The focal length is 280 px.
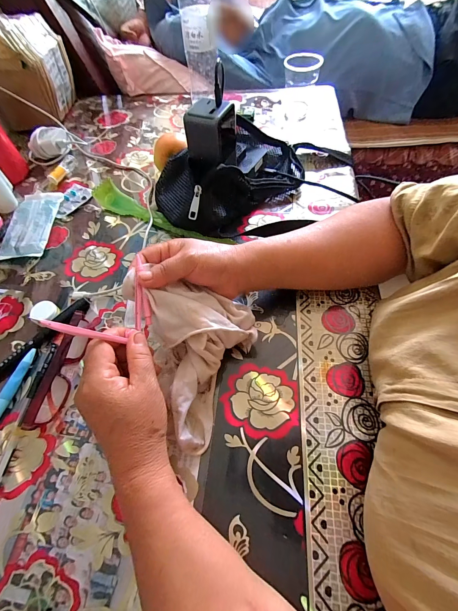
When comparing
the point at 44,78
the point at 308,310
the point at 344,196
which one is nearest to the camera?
the point at 308,310

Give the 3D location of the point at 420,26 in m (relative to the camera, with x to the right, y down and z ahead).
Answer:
(0.506, -0.740, 0.765)

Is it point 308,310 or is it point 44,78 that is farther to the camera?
point 44,78

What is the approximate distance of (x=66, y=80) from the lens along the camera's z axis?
59.4cm

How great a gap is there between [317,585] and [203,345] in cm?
20.8

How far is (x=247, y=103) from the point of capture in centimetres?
61.3

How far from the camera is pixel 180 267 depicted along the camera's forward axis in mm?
266

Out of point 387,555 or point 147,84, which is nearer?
point 387,555

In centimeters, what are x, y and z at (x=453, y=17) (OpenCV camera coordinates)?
(59.3, -76.2, 76.6)

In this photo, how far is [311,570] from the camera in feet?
0.722

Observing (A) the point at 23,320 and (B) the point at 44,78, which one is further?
(B) the point at 44,78

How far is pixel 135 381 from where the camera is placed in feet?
0.731

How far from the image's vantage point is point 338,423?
272 mm

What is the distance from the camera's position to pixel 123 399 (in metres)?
0.210

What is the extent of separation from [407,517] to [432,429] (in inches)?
2.20

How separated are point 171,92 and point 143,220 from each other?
43.7 cm

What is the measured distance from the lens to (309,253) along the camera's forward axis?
0.307 metres

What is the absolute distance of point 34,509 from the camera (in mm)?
246

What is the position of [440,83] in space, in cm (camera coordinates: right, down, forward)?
(58.3, -61.4, 79.7)

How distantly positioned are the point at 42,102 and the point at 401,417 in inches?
30.69

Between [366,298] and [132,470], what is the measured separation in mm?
303

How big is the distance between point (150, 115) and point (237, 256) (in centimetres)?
51.9

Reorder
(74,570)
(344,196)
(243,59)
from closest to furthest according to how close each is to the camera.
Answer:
(74,570) < (344,196) < (243,59)
